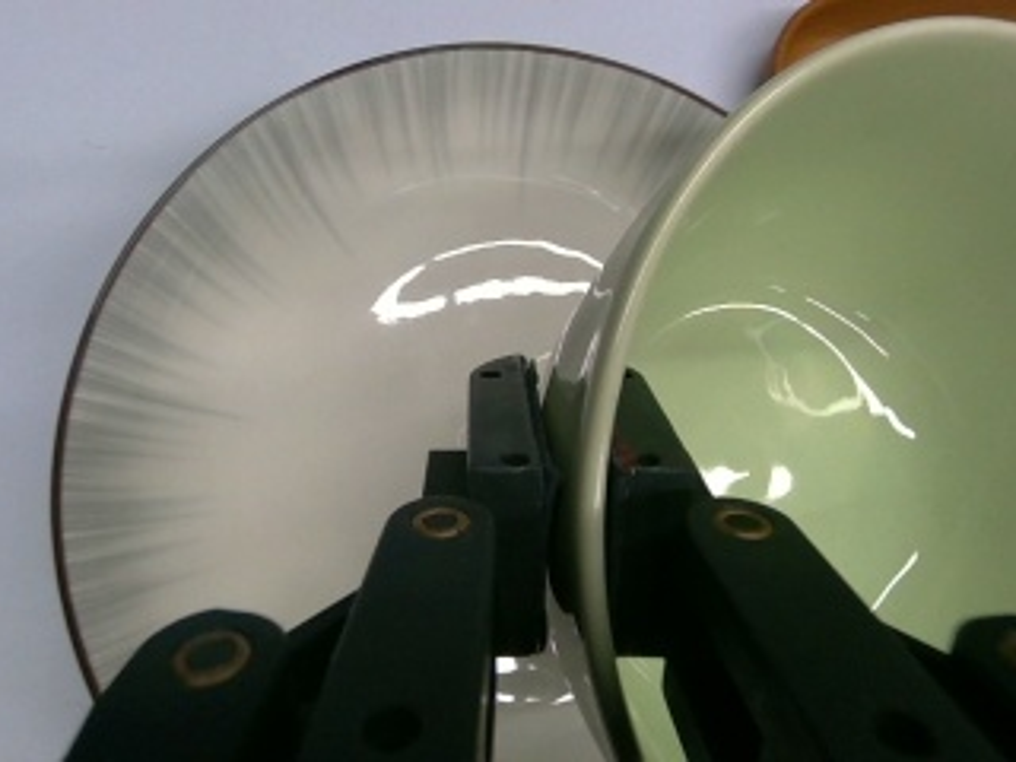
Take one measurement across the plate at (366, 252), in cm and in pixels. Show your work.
Actual size ≈ 15.0 cm
Edge pixels: (70, 622), (542, 49)
Size in pixels = sqrt((542 - 70)^2 + (622 - 49)^2) = 742 px
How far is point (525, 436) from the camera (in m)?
0.084
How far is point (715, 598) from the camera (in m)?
0.064
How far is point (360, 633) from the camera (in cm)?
5.7
